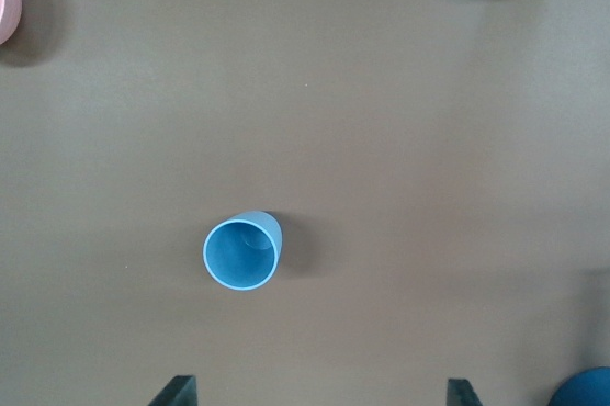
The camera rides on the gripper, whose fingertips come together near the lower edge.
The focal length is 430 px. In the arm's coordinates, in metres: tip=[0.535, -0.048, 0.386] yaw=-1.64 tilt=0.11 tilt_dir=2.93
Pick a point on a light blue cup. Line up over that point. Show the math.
Light blue cup: at (243, 248)
Where the gripper would land: (346, 214)
Error right in the image ≈ -0.132 m
Error up in the image ≈ -0.041 m
Image right, in the arm's axes = (cos(yaw), sin(yaw)) = (cos(-1.64), sin(-1.64)) = (-0.069, -0.998)
Image up, in the arm's axes = (-sin(yaw), cos(yaw)) = (0.998, -0.069)
Move = error right × image right + error up × image up = -0.132 × (-0.069, -0.998) + (-0.041) × (0.998, -0.069) = (-0.032, 0.135) m
Goal = tip + move = (0.535, -0.048) + (-0.032, 0.135) = (0.503, 0.087) m
Distance to move = √((-0.032)² + 0.135²) = 0.139 m
Lined up before moving (within 0.02 m)? 0.139 ≥ 0.02, so no
